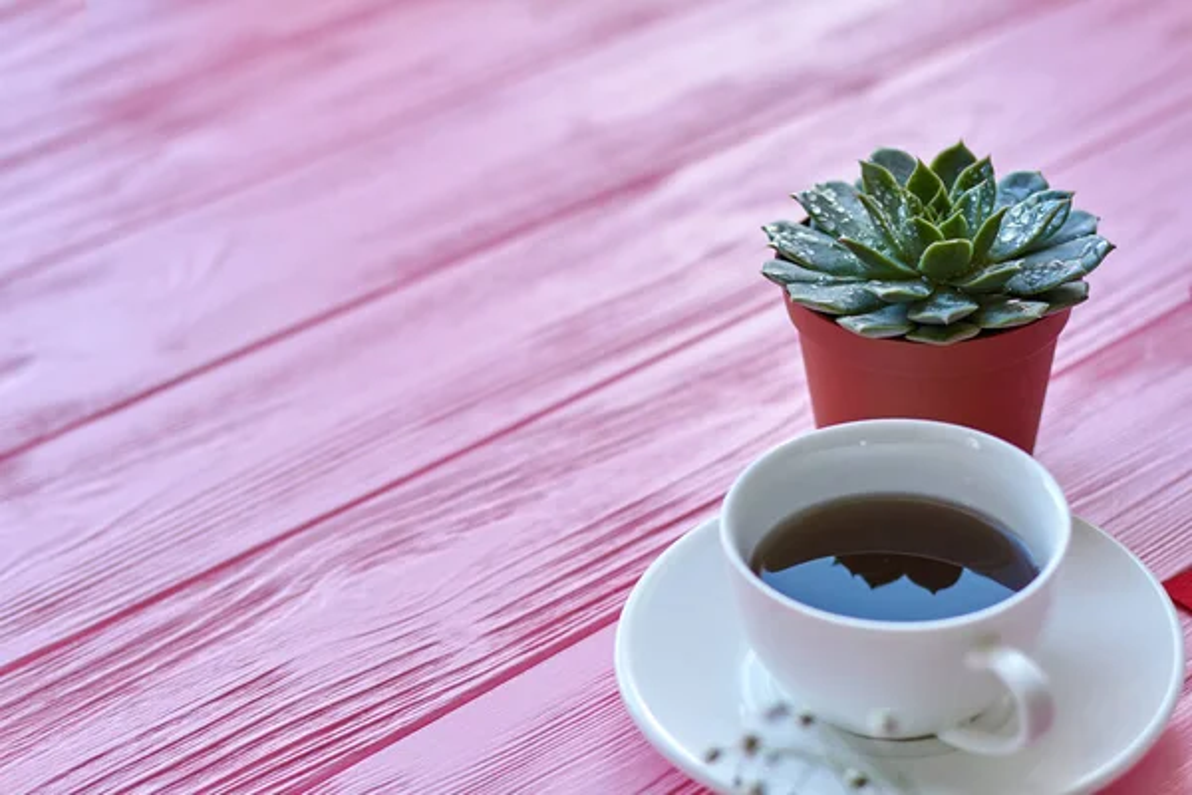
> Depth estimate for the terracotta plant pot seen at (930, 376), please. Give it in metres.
The terracotta plant pot seen at (930, 376) appears at a camera distance of 0.699 metres.
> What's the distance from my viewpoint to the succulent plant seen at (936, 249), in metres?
The succulent plant seen at (936, 249) is at a depth of 0.677 metres.
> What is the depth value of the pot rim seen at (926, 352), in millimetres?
The pot rim seen at (926, 352) sits 691 millimetres from the camera.
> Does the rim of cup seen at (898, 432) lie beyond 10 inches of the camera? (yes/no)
Yes
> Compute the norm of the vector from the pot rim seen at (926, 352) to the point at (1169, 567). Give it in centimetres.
A string stretched from the pot rim seen at (926, 352) to the point at (1169, 567) would measure 9.6 centimetres.
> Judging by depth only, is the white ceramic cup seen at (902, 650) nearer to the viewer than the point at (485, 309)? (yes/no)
Yes
